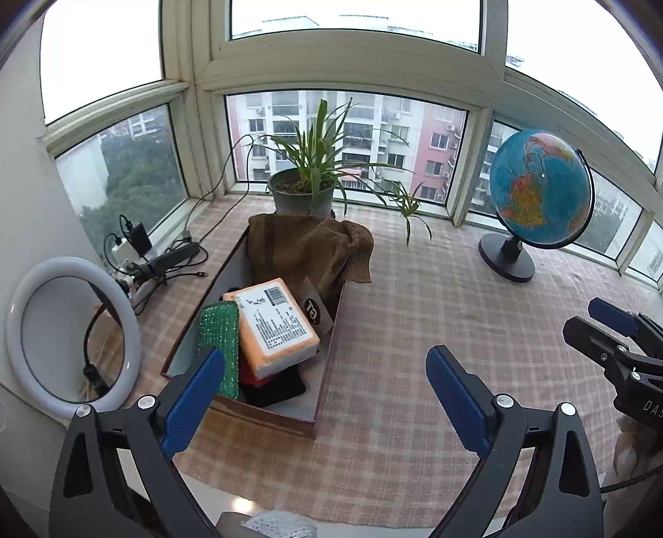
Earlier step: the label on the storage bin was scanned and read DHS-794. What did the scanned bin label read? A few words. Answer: It read DHS-794
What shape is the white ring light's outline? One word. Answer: Round
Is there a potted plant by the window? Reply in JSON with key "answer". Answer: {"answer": "yes"}
distance from camera to the checked cloth at column 414, row 352? No need to be exact. Don't use digits. Answer: thirty-eight centimetres
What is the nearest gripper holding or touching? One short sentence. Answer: The nearest gripper isn't holding anything.
Let me know the depth of the spot at pixel column 348, row 407. No need to be exact. Don't use digits. Answer: thirty-two centimetres
between the globe at column 539, row 194 and the orange sponge pack at column 274, row 327 which is further from camera Answer: the globe
What distance separates the spot at pixel column 493, row 132 from the camera? No need to be exact. Don't use digits. Answer: forty-eight centimetres
